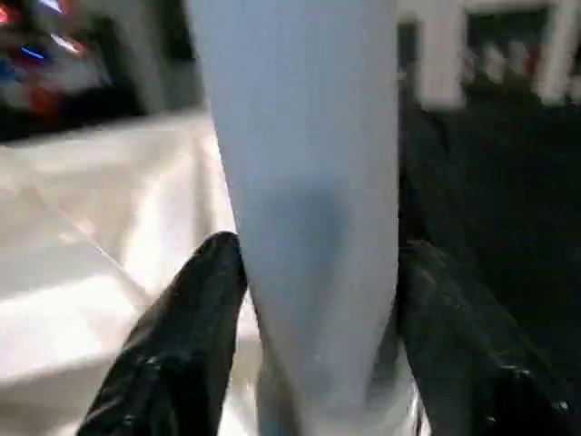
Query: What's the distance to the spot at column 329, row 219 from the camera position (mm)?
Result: 56
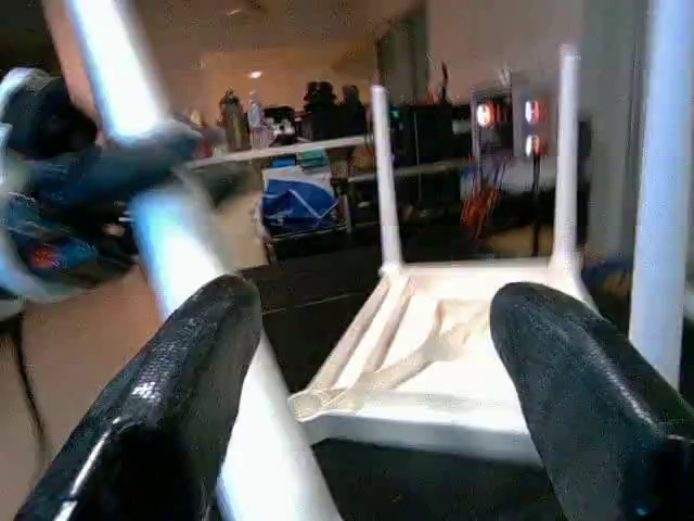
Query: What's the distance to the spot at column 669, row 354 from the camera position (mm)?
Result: 350
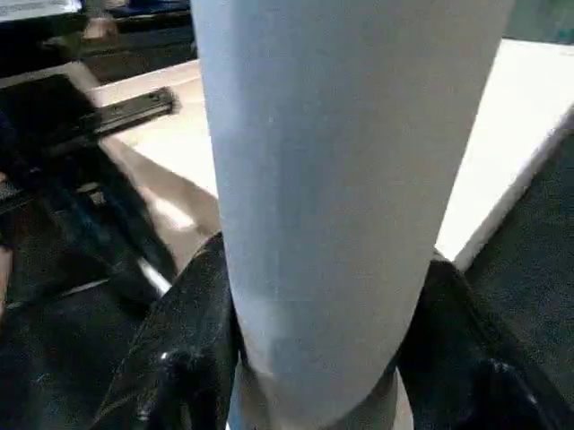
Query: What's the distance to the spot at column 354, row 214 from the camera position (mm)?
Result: 52
